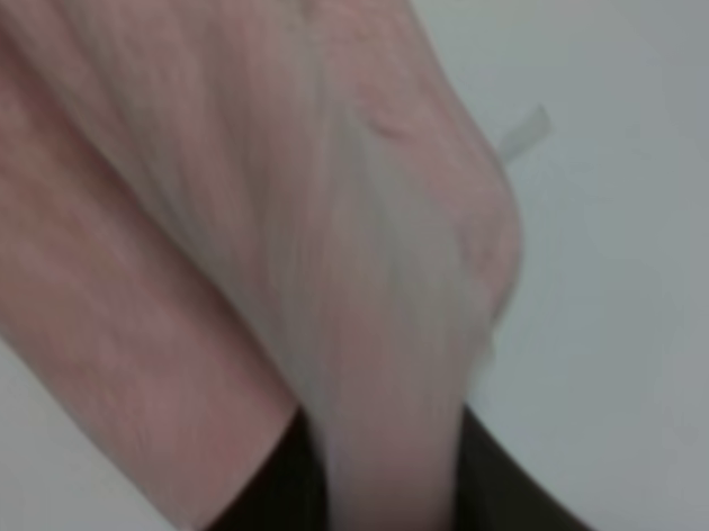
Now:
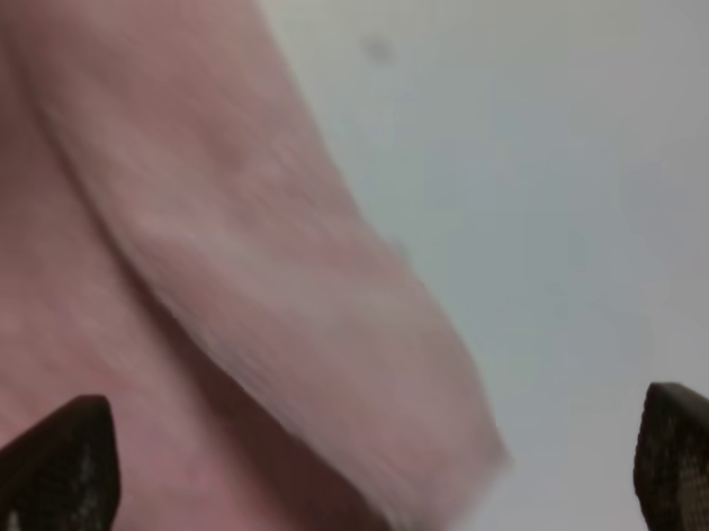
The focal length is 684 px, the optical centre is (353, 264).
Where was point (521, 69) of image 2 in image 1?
out of view
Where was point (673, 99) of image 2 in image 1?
out of view
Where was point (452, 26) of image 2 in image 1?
out of view
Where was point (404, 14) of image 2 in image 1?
out of view
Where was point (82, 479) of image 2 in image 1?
on the gripper
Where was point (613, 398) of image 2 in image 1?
out of view
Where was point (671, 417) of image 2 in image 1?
on the gripper
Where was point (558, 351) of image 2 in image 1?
[660, 72]
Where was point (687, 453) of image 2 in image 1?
on the gripper
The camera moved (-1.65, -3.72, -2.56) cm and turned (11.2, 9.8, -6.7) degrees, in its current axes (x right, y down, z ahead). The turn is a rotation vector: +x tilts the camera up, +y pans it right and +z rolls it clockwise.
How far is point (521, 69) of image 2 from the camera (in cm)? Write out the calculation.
Same point in image 1: out of view, so can't triangulate
Depth by eye ≈ 25.1 cm
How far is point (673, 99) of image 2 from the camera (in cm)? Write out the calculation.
Same point in image 1: out of view, so can't triangulate
Depth by eye ≈ 27.7 cm
